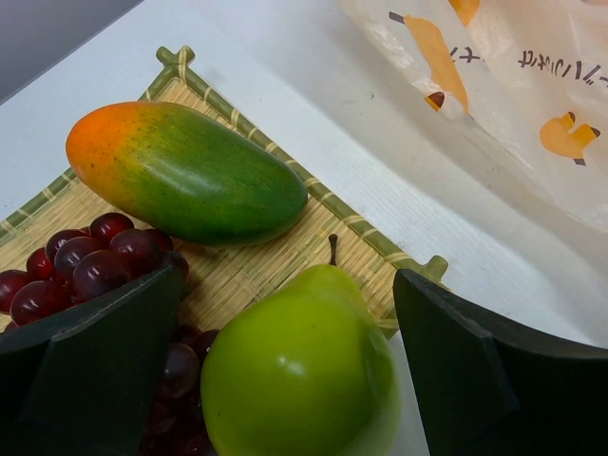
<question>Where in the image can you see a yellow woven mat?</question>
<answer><286, 251></answer>
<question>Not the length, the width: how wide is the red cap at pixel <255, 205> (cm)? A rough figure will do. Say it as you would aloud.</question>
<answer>Not in this picture.</answer>
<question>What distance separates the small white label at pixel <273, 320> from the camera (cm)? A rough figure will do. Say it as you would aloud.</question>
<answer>Not in frame.</answer>
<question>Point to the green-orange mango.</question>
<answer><191, 171></answer>
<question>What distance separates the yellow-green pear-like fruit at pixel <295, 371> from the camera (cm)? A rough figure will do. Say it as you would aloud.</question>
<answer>Nine centimetres.</answer>
